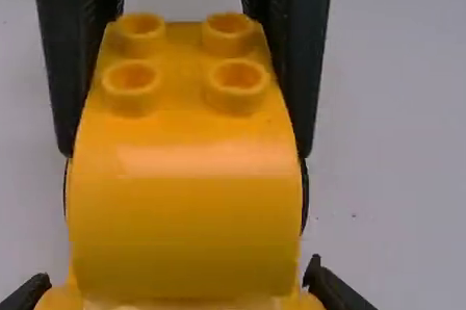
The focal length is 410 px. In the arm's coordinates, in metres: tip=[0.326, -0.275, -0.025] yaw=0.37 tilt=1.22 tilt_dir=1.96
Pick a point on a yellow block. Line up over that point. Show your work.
Yellow block: pixel (183, 196)
Where the gripper would land: (179, 292)
Error right in the image ≈ 0.003 m
Error up in the image ≈ -0.004 m
Image right, in the arm's axes = (cos(yaw), sin(yaw)) = (cos(0.37), sin(0.37)) = (0.932, 0.362)
Image up, in the arm's axes = (-sin(yaw), cos(yaw)) = (-0.362, 0.932)
Move = error right * image right + error up * image up = 0.003 * (0.932, 0.362) + (-0.004) * (-0.362, 0.932) = (0.004, -0.003) m
New position = tip + move = (0.326, -0.275) + (0.004, -0.003) = (0.330, -0.278) m
Length of the move = sqrt(0.004^2 + (-0.003)^2) = 0.005 m
Lined up before the move (within 0.02 m)? 0.005 < 0.02, so yes
